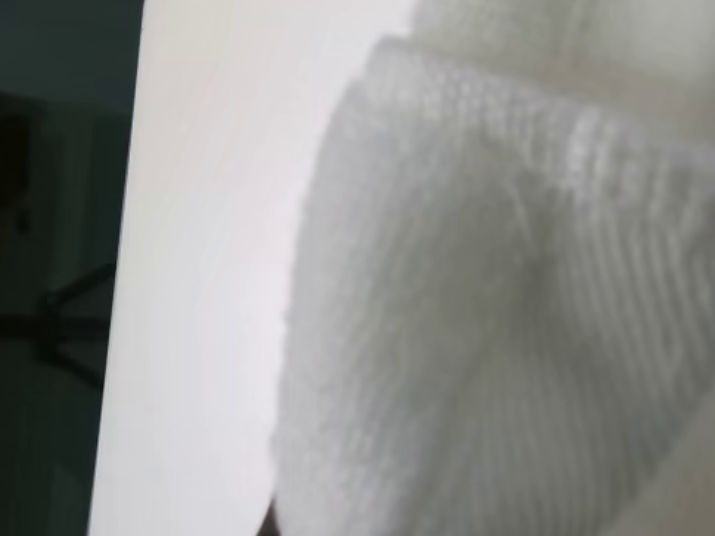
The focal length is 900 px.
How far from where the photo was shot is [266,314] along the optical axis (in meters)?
0.456

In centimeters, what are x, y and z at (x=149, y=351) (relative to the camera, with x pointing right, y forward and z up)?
(-13.1, 56.3, -5.3)

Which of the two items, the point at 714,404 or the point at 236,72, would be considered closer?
the point at 714,404

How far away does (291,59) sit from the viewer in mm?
445

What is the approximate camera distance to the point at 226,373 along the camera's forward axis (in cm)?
48.5

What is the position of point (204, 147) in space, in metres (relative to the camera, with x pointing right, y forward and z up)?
(-0.088, 0.515, 0.069)

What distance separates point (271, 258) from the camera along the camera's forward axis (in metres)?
0.453

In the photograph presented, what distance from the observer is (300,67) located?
43.8cm

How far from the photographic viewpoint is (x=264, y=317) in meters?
0.457

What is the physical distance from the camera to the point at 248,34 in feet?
1.569

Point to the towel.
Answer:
(507,362)

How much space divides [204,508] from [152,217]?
0.185 metres

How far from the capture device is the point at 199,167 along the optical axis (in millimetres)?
517

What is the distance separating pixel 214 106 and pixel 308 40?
0.309ft

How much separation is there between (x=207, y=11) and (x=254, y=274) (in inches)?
6.35

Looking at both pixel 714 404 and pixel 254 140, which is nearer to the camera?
pixel 714 404

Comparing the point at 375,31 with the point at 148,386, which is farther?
the point at 148,386

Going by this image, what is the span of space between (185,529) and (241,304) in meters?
0.144
